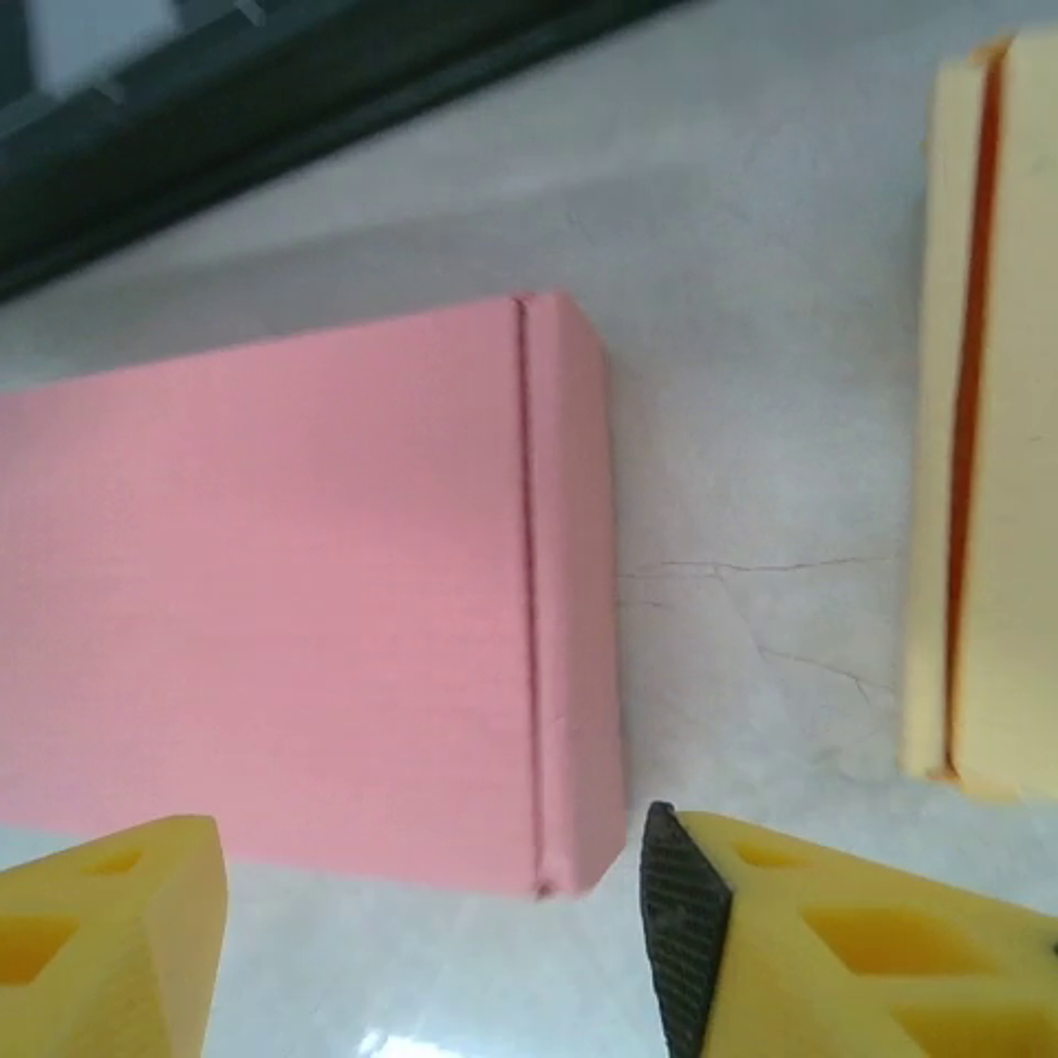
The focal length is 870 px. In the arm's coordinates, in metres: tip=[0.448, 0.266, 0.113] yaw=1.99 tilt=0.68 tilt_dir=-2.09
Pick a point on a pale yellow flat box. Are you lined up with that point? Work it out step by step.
Pale yellow flat box: pixel (1050, 441)
Going straight down, the gripper lands at: (580, 764)
Offset right in the picture ≈ 0.066 m
Offset up in the picture ≈ 0.047 m
Picture right, in the arm's axes = (cos(yaw), sin(yaw)) = (cos(1.99), sin(1.99)) = (-0.407, 0.913)
Picture up, in the arm's axes = (-sin(yaw), cos(yaw)) = (-0.913, -0.407)
Move = offset right × picture right + offset up × picture up = 0.066 × (-0.407, 0.913) + 0.047 × (-0.913, -0.407) = (-0.070, 0.041) m
Goal = tip + move = (0.448, 0.266) + (-0.070, 0.041) = (0.378, 0.307) m
Length of the move = √((-0.070)² + 0.041²) = 0.081 m
Lined up (within 0.02 m)? 0.081 ≥ 0.02, so no
